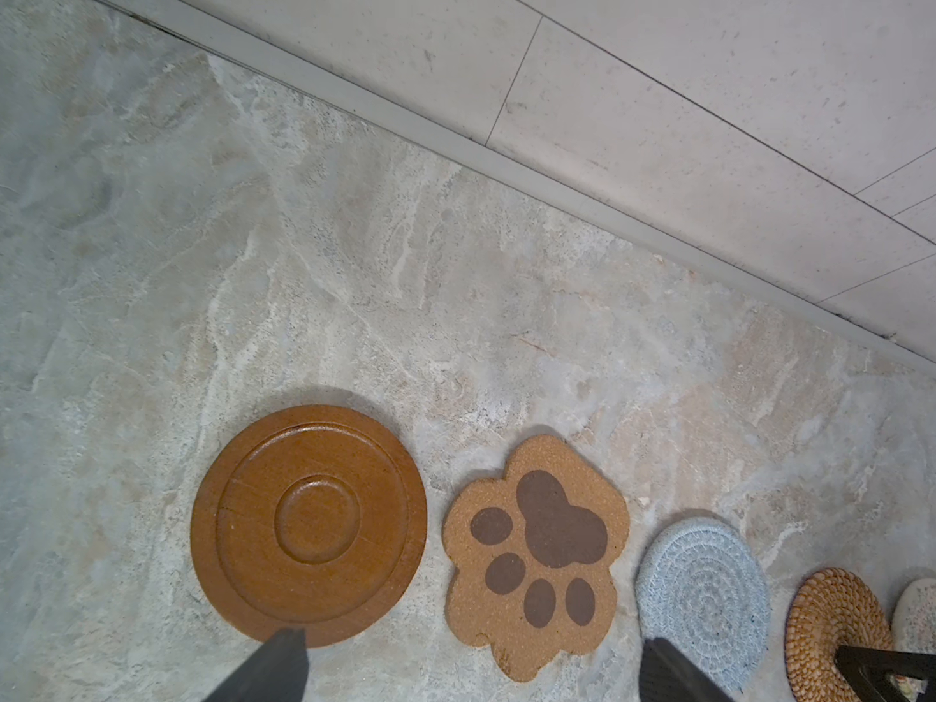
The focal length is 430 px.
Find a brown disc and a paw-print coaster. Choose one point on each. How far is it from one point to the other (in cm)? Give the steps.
Brown disc: pixel (310, 509), depth: about 21.5 cm
Paw-print coaster: pixel (535, 530), depth: about 25.2 cm
Difference across the image: about 11.9 cm
Depth difference = 25.2 - 21.5 = 3.7 cm
Straight-line distance = sqrt(difference across the image^2 + depth difference^2) = sqrt(11.9^2 + 3.7^2) = 12.5 cm
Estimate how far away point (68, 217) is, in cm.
20.7
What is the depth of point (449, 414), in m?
0.251
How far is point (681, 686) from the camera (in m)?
0.077
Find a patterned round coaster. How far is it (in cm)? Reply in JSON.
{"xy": [701, 583], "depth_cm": 28.2}
